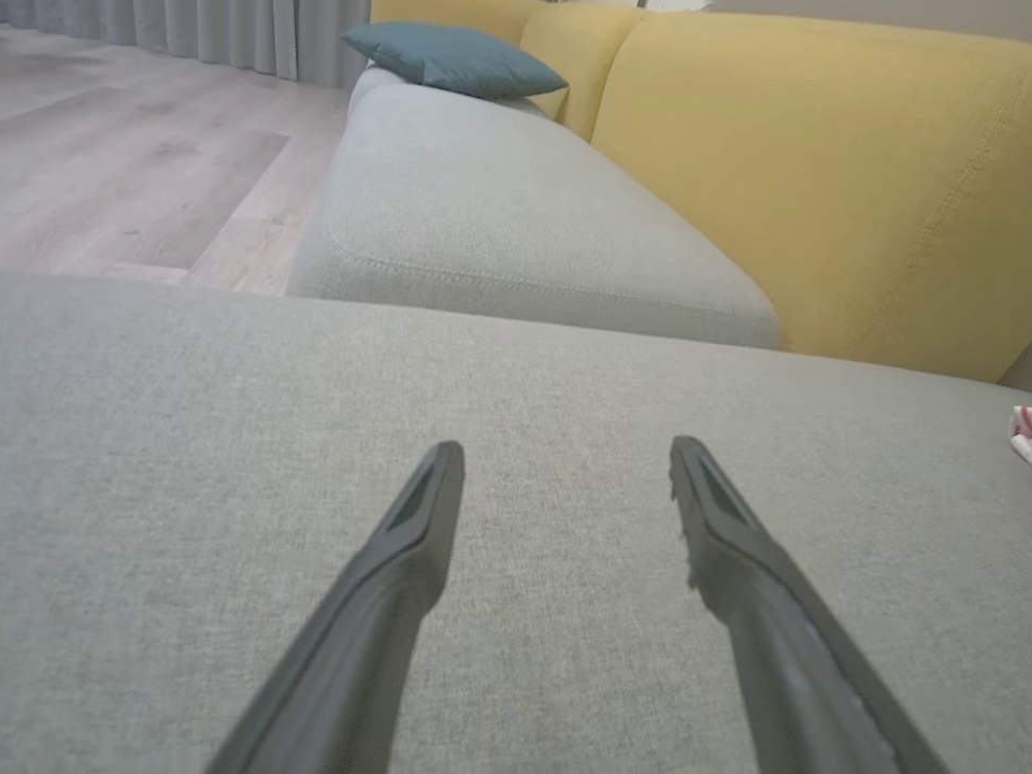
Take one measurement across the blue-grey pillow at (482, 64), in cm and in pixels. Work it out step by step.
Physical size: about 65.1 cm
Endpoints: (344, 34), (567, 83)
Size in pixels = sqrt((567 - 344)^2 + (83 - 34)^2) = 228 px
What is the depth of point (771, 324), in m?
0.645
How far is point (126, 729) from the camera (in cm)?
11.9
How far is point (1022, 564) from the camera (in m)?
0.252
